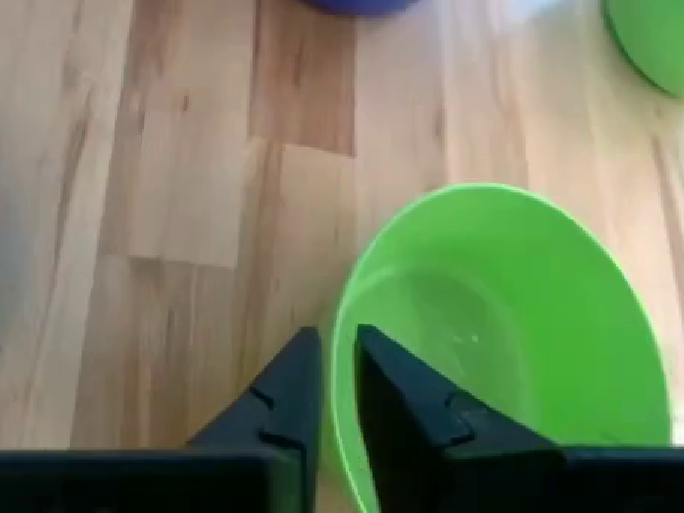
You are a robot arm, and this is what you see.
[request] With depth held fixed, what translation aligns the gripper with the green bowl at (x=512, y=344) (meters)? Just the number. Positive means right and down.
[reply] [0.071, 0.037]
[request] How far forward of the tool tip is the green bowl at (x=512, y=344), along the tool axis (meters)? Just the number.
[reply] 0.064
